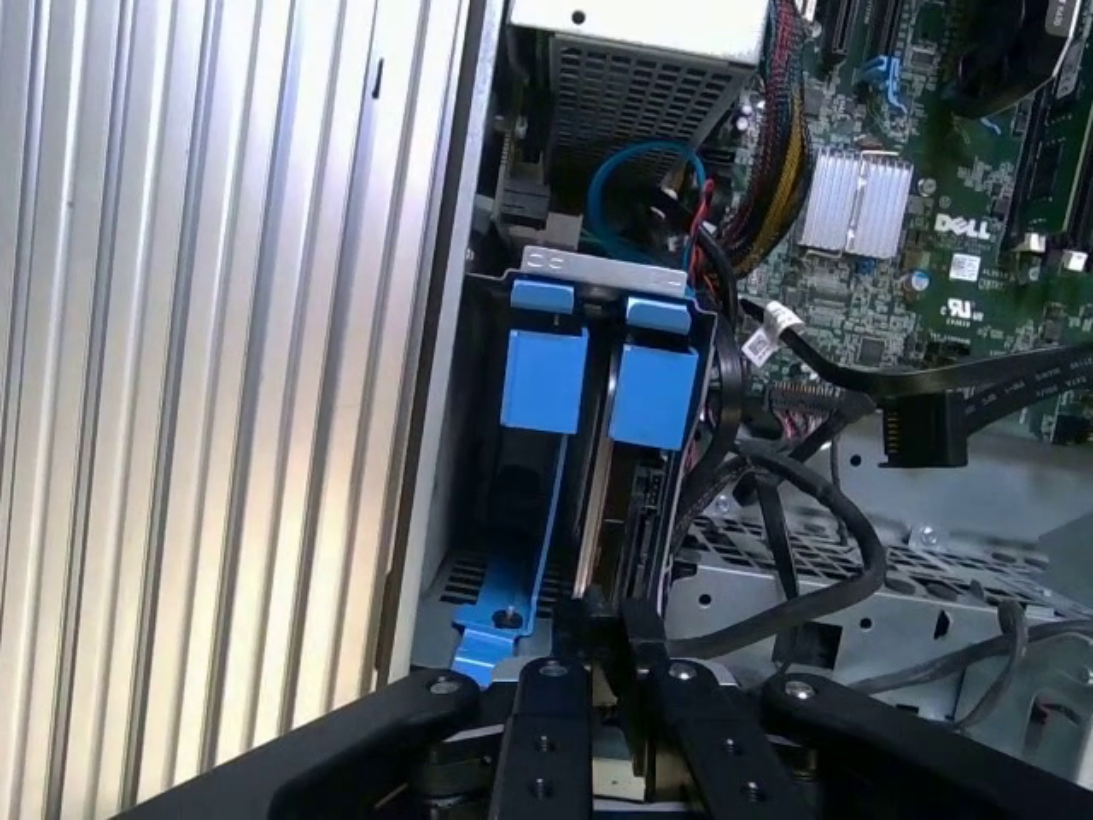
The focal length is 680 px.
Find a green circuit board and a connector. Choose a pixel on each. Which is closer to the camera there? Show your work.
Green circuit board: pixel (1022, 303), depth: about 31.3 cm
Connector: pixel (924, 426), depth: about 12.5 cm
Comparison: 12.5 < 31.3
Closer to the camera: connector
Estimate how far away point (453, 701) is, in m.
0.107
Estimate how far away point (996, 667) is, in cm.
23.3
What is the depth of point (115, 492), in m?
0.336
